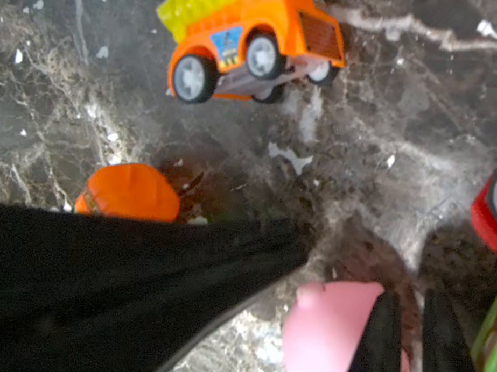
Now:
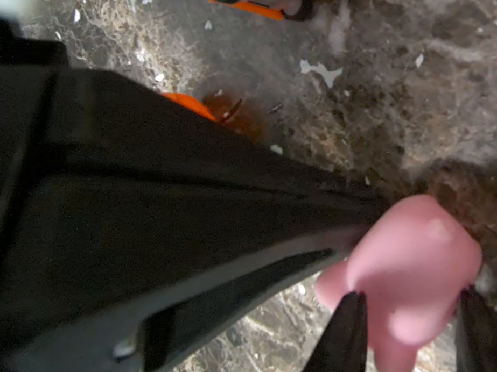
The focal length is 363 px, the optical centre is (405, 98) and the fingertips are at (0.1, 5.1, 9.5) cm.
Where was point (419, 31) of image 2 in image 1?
[391, 133]
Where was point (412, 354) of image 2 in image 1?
out of view
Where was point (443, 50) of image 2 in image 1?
[414, 155]
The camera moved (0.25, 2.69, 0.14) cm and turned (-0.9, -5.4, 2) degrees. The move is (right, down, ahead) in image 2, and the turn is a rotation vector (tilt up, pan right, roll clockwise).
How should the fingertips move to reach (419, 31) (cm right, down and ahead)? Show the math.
In image 1: (391, 133)
Lens distortion: small
With the camera's turn undone = (391, 133) rotated by (0.9, 5.4, -2) degrees = (426, 127)
Disparity in y = 127 - 31 = 96 px
Pixels from centre = 127 - 98 = 29 px
Depth = (focal length * move down - pixels from centre * move ahead) / disparity = (363 * 2.69 - 29 * 0.14) / 96 = (976.47 - 4.06) / 96 = 972.41 / 96 = 10.1 cm
Right of the camera ≈ 0.4 cm
Down from the camera ≈ -1.7 cm
From the fingertips = (right, down, depth) - fingertips = (0.4, -1.7, 10.1) - (0.1, 5.1, 9.5) = (0.3, -6.8, 0.6) cm
Between the fingers? no
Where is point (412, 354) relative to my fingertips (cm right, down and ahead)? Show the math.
In image 1: out of view, so can't triangulate
Depth by eye ≈ 9.2 cm
Right of the camera ≈ 0.2 cm
Down from the camera ≈ 6.0 cm
From the fingertips = (right, down, depth) - fingertips = (0.2, 6.0, 9.2) - (0.1, 5.1, 9.5) = (0.1, 0.9, -0.3) cm
Between the fingers? yes
